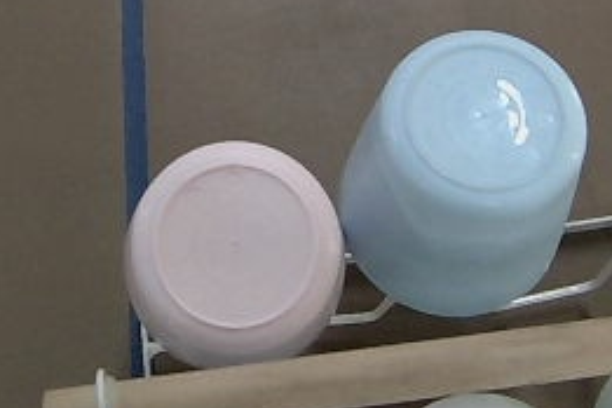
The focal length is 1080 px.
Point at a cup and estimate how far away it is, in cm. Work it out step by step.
Position in the image: (465, 165)
Edges: (357, 137), (568, 208)
Apparent size = √((568 - 357)² + (208 - 137)²) = 223 px
Physical size ≈ 6.3 cm
Distance from the camera = focal length × physical size / apparent size = 1080 × 6.3 / 223 = 30.5 cm
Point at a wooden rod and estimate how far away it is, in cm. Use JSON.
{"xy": [589, 348], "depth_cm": 26.2}
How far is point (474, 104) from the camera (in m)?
0.30
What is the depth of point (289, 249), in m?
0.29
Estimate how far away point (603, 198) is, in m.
0.45
